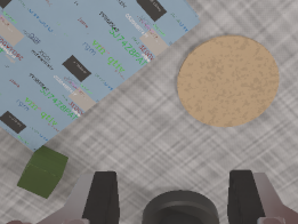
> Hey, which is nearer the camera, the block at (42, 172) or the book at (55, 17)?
The book
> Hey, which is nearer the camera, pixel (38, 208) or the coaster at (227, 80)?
The coaster at (227, 80)
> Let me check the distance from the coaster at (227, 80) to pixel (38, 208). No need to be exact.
Roughly 26 centimeters
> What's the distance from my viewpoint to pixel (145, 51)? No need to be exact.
Roughly 34 centimeters
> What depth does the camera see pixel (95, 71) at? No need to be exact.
Roughly 35 centimeters
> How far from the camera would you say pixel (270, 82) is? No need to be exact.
Roughly 36 centimeters
